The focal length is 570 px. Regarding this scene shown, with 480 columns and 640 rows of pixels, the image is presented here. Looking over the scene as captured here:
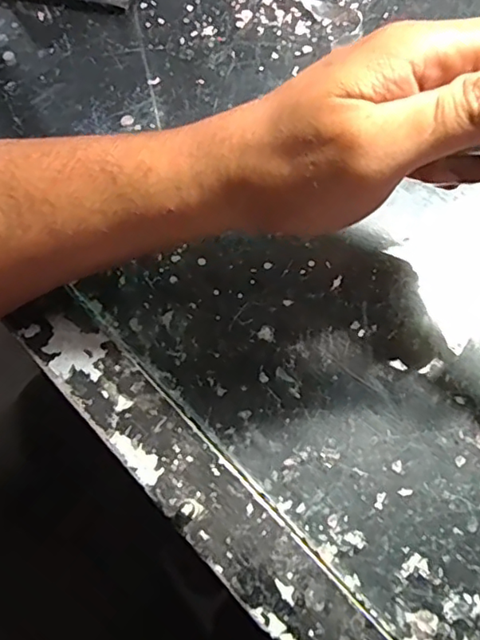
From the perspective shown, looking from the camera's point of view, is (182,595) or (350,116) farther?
(182,595)

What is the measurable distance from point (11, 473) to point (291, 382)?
35.0 cm

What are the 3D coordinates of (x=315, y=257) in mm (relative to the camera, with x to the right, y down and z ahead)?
(38, -32, 282)

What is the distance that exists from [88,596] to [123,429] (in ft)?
1.168

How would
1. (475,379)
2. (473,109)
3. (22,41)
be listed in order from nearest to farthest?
1. (473,109)
2. (475,379)
3. (22,41)

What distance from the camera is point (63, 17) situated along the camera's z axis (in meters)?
0.351

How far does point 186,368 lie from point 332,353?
2.64 inches

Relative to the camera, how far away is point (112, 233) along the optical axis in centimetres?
22.4

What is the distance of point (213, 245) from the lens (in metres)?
0.286

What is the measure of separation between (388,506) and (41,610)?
40.3 cm

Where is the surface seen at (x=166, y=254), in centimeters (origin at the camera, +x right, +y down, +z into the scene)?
(-3.6, -3.3, 28.5)

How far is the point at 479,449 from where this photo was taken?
0.813 feet

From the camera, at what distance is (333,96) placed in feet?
0.564

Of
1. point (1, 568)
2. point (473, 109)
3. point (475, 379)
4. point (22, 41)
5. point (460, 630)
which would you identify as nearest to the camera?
point (473, 109)

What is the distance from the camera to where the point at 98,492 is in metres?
0.555

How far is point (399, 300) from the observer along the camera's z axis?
0.272 m

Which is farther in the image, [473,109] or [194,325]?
[194,325]

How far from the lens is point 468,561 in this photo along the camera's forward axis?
233mm

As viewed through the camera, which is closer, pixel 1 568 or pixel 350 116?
pixel 350 116

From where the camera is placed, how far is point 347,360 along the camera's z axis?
0.863 ft

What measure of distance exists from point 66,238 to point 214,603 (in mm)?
448

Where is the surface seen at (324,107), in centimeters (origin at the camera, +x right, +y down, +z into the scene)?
(2.7, -6.7, 17.2)

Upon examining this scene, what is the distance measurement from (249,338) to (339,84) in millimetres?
130
